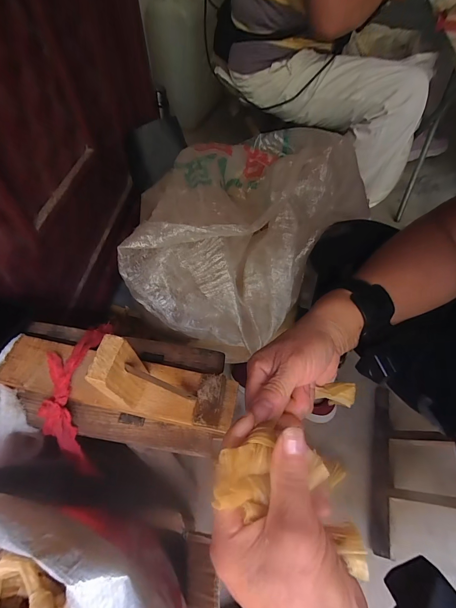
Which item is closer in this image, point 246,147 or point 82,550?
point 82,550

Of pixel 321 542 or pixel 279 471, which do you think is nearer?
pixel 321 542

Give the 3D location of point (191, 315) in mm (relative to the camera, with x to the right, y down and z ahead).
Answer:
(-58, 18, 480)

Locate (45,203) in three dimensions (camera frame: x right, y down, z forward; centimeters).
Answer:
(-34.2, -18.9, 57.2)

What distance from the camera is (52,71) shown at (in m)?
0.580

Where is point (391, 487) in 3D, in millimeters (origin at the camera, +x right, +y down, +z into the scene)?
(328, 369, 612)

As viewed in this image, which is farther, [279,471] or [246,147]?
[246,147]

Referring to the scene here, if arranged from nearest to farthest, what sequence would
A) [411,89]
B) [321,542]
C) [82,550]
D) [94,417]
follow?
[321,542] → [82,550] → [94,417] → [411,89]

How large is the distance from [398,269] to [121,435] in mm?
357

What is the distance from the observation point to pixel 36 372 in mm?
358

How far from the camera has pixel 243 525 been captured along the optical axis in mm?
180

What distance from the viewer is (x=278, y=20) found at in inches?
29.57

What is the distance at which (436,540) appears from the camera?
0.603 m

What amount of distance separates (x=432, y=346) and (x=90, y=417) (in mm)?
434

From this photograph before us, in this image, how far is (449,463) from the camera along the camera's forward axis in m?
0.622

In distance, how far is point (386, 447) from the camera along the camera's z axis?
2.105 feet

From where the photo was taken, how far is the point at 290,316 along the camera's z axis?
560 mm

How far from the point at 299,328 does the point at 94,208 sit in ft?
2.293

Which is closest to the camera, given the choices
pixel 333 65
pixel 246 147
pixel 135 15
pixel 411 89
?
pixel 246 147

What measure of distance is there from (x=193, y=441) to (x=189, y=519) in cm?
36.6

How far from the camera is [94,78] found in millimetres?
703

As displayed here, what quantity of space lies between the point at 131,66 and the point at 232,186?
27.32 inches

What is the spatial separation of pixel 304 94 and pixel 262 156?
38.2cm
